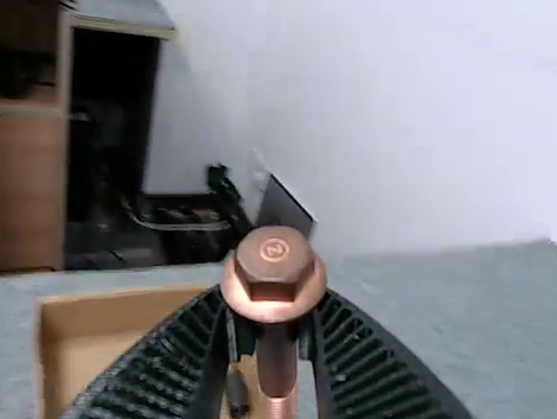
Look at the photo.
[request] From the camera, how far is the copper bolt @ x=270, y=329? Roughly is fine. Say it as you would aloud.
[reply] Twelve centimetres
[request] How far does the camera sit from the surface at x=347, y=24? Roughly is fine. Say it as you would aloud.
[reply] One hundred eleven centimetres
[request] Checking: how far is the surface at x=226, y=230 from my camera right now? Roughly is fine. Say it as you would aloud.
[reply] One hundred seventy-two centimetres
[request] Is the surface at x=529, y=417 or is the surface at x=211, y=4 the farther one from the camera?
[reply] The surface at x=211, y=4
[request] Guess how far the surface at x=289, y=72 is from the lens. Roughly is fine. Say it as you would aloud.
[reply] One hundred thirty-six centimetres
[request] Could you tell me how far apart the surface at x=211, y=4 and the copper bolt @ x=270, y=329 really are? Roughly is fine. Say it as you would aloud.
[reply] One hundred fifty-three centimetres
